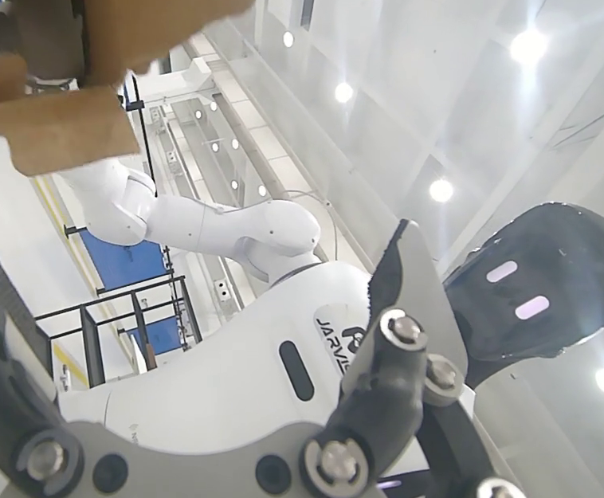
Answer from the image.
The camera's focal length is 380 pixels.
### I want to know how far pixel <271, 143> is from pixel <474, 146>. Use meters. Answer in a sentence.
The vector from pixel <271, 143> to pixel <474, 146> has a length of 3.00 m.

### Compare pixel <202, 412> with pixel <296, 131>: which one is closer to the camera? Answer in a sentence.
For pixel <202, 412> versus pixel <296, 131>, closer to the camera is pixel <202, 412>.

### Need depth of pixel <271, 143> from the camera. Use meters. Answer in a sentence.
From the lens, pixel <271, 143> is about 6.20 m away.

